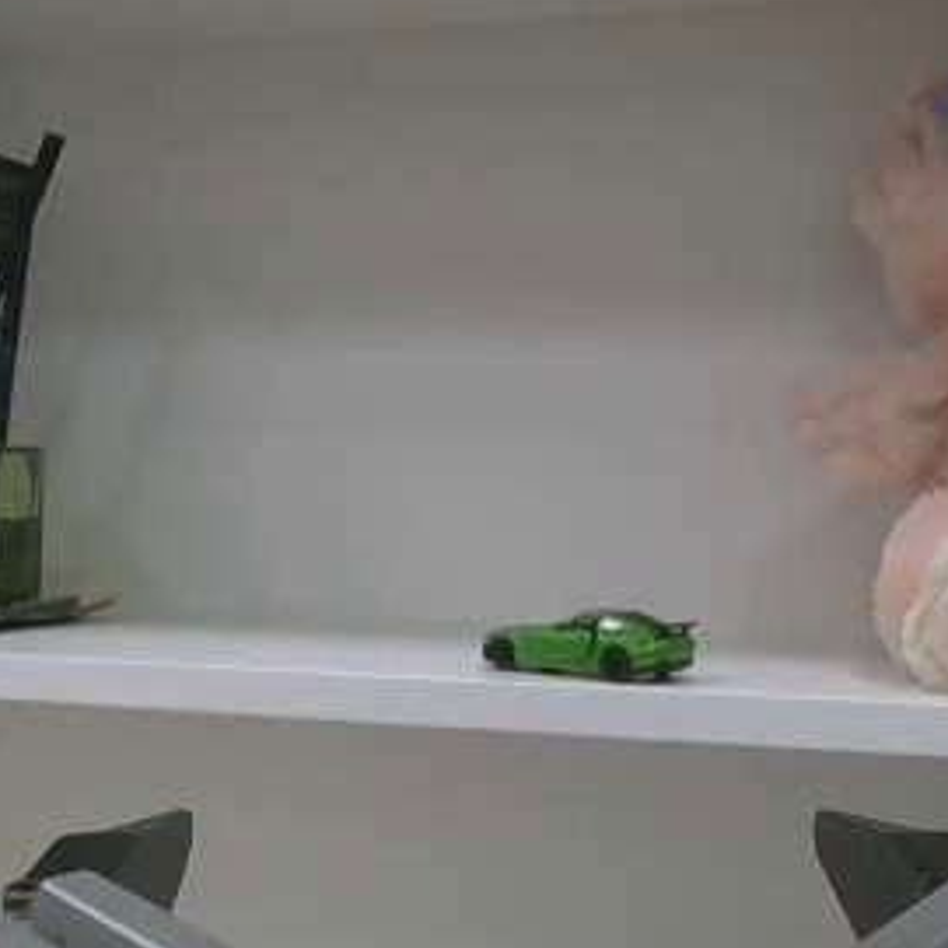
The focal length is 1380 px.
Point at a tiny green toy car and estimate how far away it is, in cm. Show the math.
Location: (627, 645)
Edges: (484, 645), (694, 645)
Span in pixels = 694 - 484 = 210 px
Physical span ≈ 7.9 cm
Depth = focal length × physical span / span in pixels = 1380 × 7.9 / 210 = 51.9 cm
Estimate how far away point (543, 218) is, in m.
0.72
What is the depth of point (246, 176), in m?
0.77
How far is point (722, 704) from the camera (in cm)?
47.4
